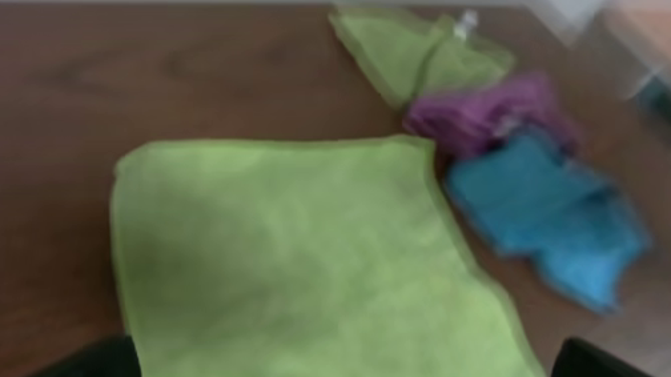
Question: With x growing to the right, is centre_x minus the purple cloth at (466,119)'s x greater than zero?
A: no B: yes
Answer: A: no

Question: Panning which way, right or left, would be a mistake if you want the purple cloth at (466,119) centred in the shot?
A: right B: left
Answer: B: left

